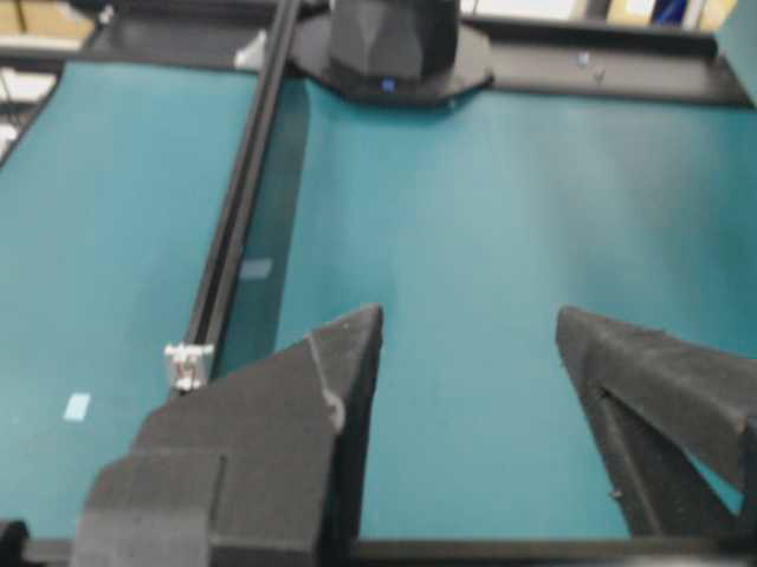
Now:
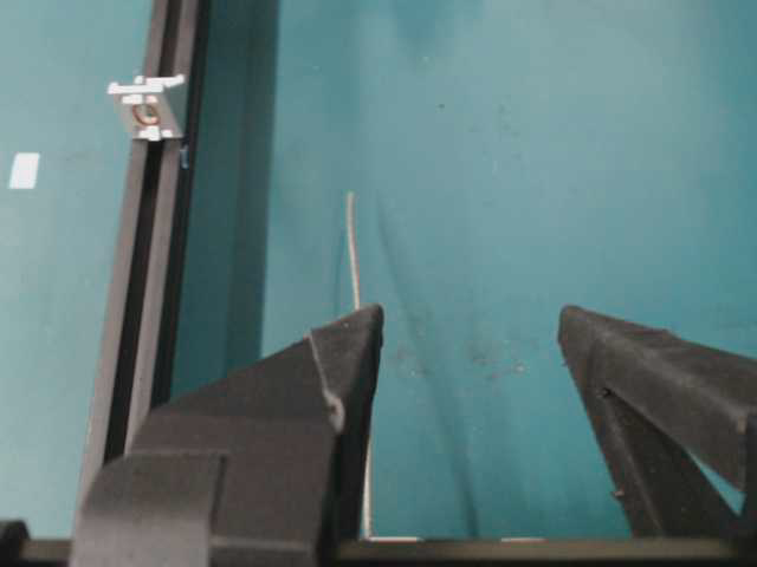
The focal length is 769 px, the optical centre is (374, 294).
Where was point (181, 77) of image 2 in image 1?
[211, 345]
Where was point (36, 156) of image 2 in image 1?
[87, 396]
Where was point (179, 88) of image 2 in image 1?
[209, 352]
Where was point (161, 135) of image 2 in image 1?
[192, 384]
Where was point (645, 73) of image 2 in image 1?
[536, 372]
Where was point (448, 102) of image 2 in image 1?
[396, 381]
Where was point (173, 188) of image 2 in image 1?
hidden
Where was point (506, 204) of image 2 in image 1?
[434, 455]
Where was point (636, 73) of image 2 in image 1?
[530, 372]
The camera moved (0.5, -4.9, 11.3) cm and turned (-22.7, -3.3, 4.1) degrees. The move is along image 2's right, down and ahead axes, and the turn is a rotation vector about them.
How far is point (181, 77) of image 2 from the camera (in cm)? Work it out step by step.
Same point in image 1: (211, 345)
Lens distortion: small
Corrected for the turn = (211, 345) rotated by (22.7, 3.3, -4.1) degrees = (243, 43)
Disparity in x = 243 - 181 = 62 px
Pixels from centre = 243 - 374 = -131 px
Depth = (focal length · move right - pixels from centre · move ahead) / disparity = (769 · 0.5 - (-131) · 11.3) / 62 = (384.5 - (-1480.3)) / 62 = 1864.8 / 62 = 30.1 cm
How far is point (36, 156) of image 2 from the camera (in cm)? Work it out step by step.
Same point in image 1: (87, 396)
Lens distortion: small
Corrected for the turn = (87, 396) rotated by (22.7, 3.3, -4.1) degrees = (128, 106)
Disparity in x = 128 - 36 = 92 px
Pixels from centre = 128 - 374 = -246 px
Depth = (focal length · move right - pixels from centre · move ahead) / disparity = (769 · 0.5 - (-246) · 11.3) / 92 = (384.5 - (-2779.8)) / 92 = 3164.3 / 92 = 34.4 cm
